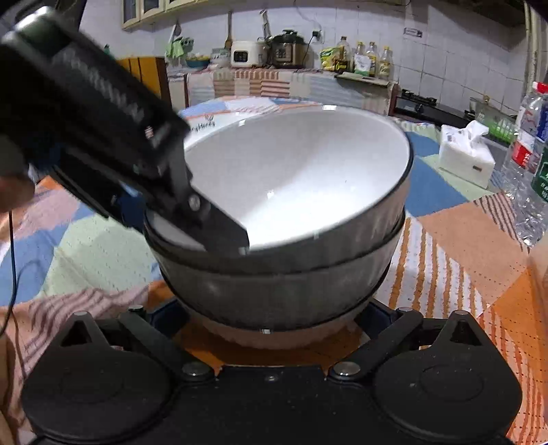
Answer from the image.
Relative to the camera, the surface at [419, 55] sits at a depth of 110.4 centimetres.
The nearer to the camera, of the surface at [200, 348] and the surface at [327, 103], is the surface at [200, 348].
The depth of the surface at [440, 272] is 18.2 centimetres.
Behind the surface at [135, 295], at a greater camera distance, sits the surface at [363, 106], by 99.4 centimetres.
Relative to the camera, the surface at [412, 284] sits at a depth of 17.6 centimetres.
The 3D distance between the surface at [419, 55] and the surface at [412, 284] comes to 172.9 centimetres.
